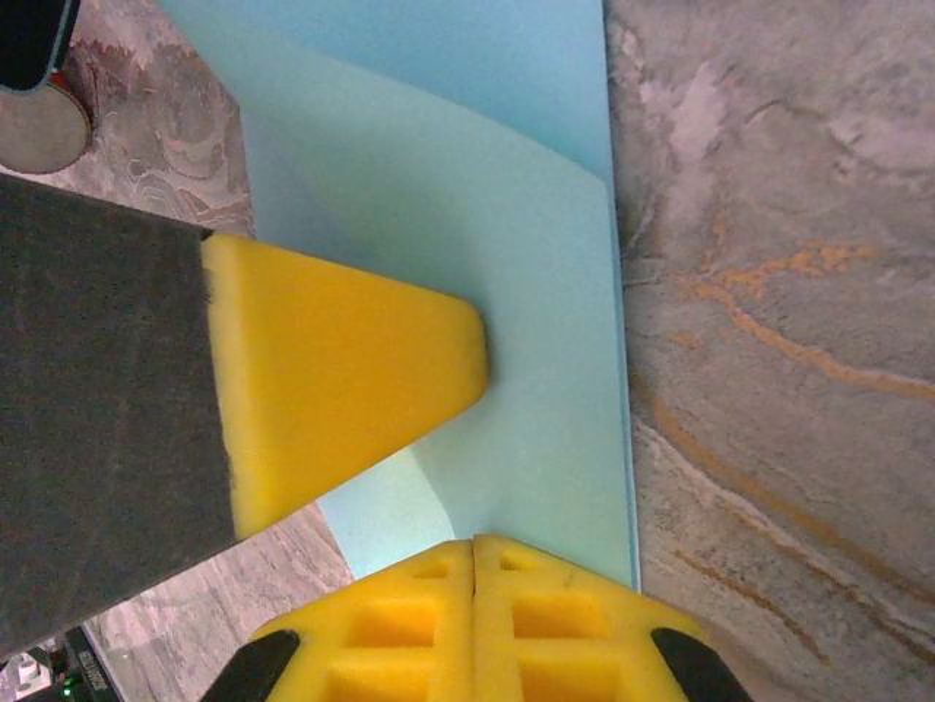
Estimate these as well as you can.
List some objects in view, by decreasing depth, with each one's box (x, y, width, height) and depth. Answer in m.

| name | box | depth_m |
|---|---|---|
| light blue paper folder | [162, 0, 476, 586] | 0.086 |
| yellow and black block | [0, 174, 486, 483] | 0.064 |
| black plastic object | [0, 174, 237, 486] | 0.064 |

